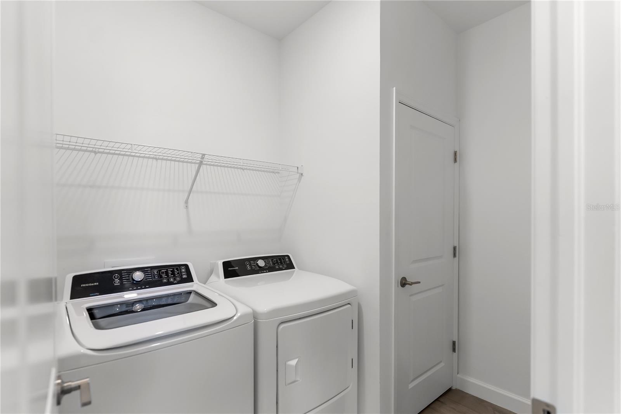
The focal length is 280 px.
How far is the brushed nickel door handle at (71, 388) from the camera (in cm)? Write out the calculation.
Opposite edges: (56, 392), (90, 392)
Real span ≈ 7.9 cm
Span in pixels = 90 − 56 = 34 px
Depth = focal length × real span ÷ span in pixels = 280 × 7.9 ÷ 34 = 65.1 cm
